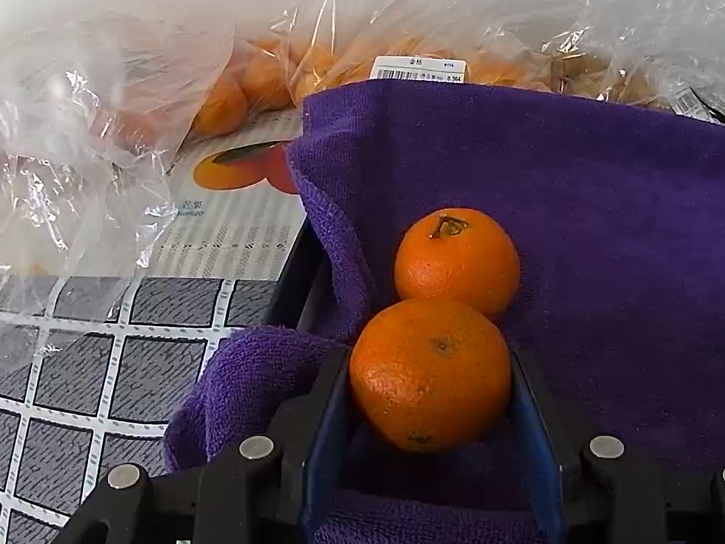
Q: Can you estimate how wide the large orange located at x=430, y=364 actually is?
(1) 11.3 cm
(2) 6.5 cm
(3) 3.7 cm
A: (3) 3.7 cm
Q: So how far away from us is the large orange located at x=430, y=364 in this picture?
(1) 2.9 cm
(2) 5.3 cm
(3) 9.8 cm
A: (3) 9.8 cm
Q: How far off is the purple towel from whoever took this picture?
(1) 37.7 cm
(2) 74.6 cm
(3) 19.1 cm
A: (3) 19.1 cm
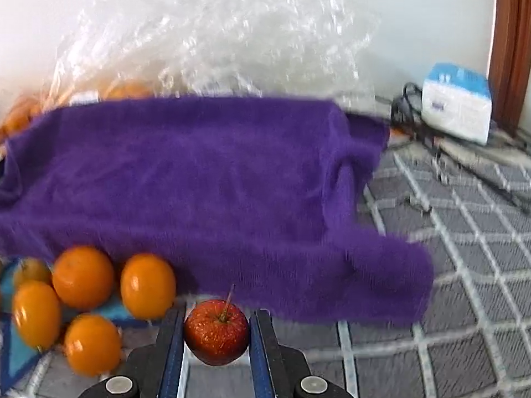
Q: Can you estimate how wide the small red apple actually is?
(1) 2.2 cm
(2) 8.3 cm
(3) 5.3 cm
(4) 3.4 cm
A: (1) 2.2 cm
Q: So how far away from us is the small red apple in this picture?
(1) 11.1 cm
(2) 32.5 cm
(3) 19.0 cm
A: (1) 11.1 cm
Q: How far off is the purple cloth from whoever took this picture?
(1) 61.3 cm
(2) 94.1 cm
(3) 26.0 cm
(4) 39.9 cm
A: (3) 26.0 cm
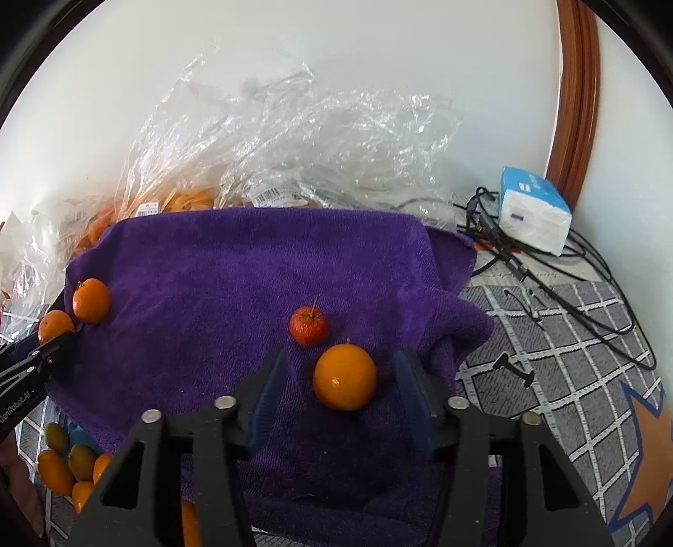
Q: Can you estimate how wide the small orange located at x=344, y=375 actually is?
(1) 1.9 cm
(2) 2.9 cm
A: (2) 2.9 cm
Q: So how far away from us is the small red fruit located at x=309, y=327 in this picture?
(1) 3.9 cm
(2) 2.0 cm
(3) 7.4 cm
(4) 14.0 cm
A: (4) 14.0 cm
Q: How far off is the small orange located at x=344, y=375 from whoever took this picture?
(1) 5.7 cm
(2) 11.1 cm
A: (2) 11.1 cm
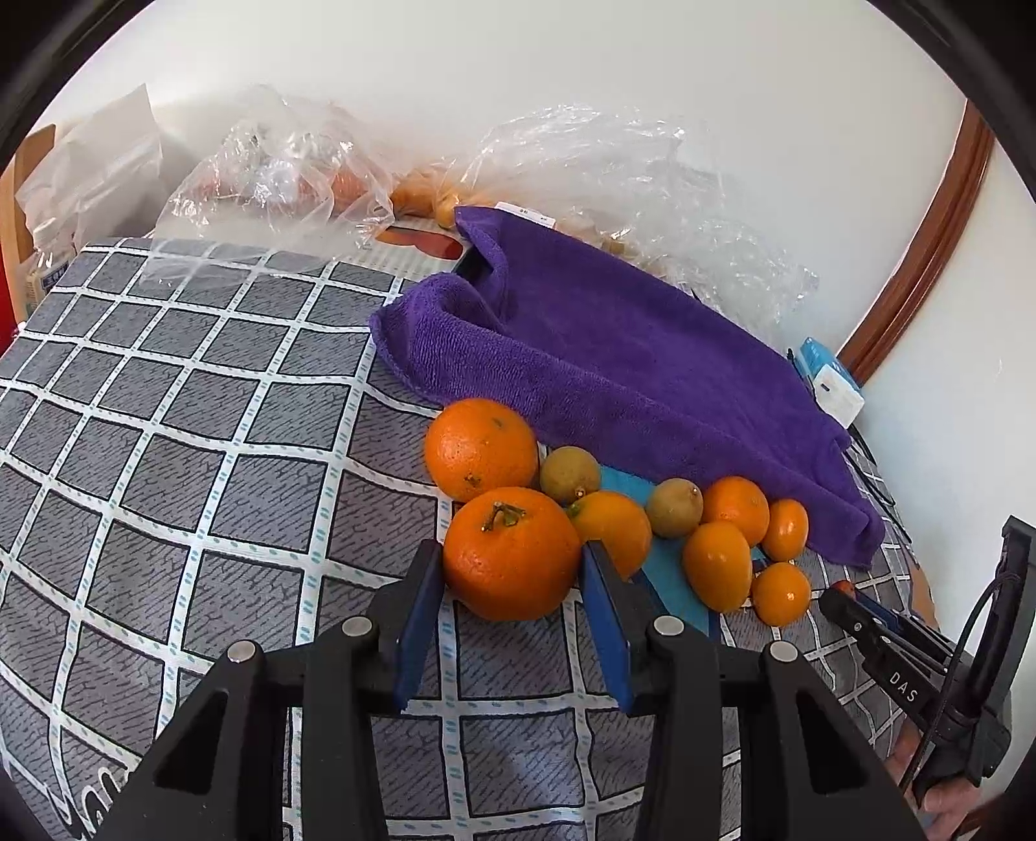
Q: So how far away from us is the large orange located at x=512, y=544 in this picture?
(1) 10.0 cm
(2) 33.0 cm
(3) 14.9 cm
(4) 22.2 cm
A: (1) 10.0 cm
Q: How far off is the grey checked cover from whoever took this picture?
(1) 1.7 cm
(2) 5.9 cm
(3) 3.1 cm
(4) 11.1 cm
A: (4) 11.1 cm
